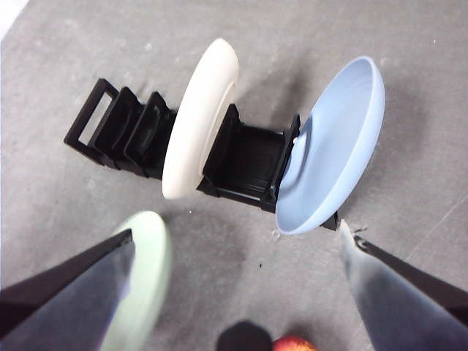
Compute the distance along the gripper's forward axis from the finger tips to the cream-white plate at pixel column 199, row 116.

8 in

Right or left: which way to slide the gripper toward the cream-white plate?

Left

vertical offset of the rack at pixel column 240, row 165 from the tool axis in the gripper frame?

Down 3 in

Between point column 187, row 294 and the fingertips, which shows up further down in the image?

Point column 187, row 294

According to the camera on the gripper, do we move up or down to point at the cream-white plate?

Up

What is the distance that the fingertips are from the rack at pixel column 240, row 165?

13 in

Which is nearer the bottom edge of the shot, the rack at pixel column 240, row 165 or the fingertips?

The fingertips

